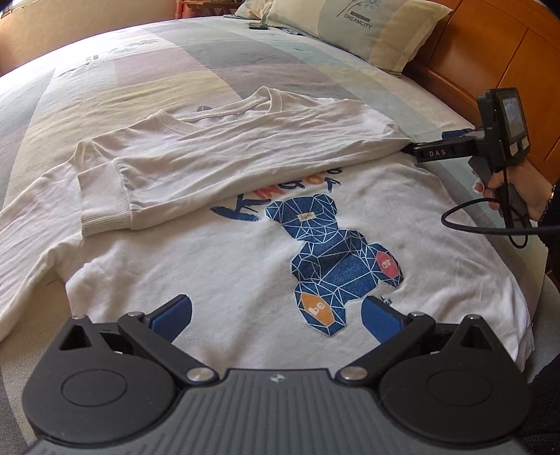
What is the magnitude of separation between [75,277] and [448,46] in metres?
1.076

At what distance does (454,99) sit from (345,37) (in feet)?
1.386

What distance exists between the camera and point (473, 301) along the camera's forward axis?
207 millimetres

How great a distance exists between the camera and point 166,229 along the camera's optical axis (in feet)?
0.645

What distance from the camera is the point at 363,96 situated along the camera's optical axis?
18.05 inches

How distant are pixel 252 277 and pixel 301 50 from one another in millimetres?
707

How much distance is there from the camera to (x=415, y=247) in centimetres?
23.3

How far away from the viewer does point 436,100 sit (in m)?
0.629

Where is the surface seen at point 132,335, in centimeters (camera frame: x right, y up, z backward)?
(-4.9, -3.4, -7.5)

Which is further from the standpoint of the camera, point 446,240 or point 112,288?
point 446,240

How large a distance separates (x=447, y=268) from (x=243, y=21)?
1.329m

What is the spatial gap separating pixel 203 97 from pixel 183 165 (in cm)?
16.7

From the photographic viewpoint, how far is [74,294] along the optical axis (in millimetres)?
135

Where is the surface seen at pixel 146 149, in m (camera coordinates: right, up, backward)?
(-0.144, 0.096, -0.250)

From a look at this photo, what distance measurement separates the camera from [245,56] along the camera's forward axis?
478 millimetres

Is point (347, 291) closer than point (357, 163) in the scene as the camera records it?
Yes

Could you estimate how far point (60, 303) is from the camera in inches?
5.43

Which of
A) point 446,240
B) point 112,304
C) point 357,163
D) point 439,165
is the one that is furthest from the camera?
point 439,165

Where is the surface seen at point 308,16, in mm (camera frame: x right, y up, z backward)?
(116, 813, -707)

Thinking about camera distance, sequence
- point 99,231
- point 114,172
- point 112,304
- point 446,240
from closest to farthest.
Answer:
point 112,304 < point 99,231 < point 114,172 < point 446,240

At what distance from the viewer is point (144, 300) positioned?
6.23 inches

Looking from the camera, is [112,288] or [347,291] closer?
[112,288]

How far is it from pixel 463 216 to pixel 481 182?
5.3 cm
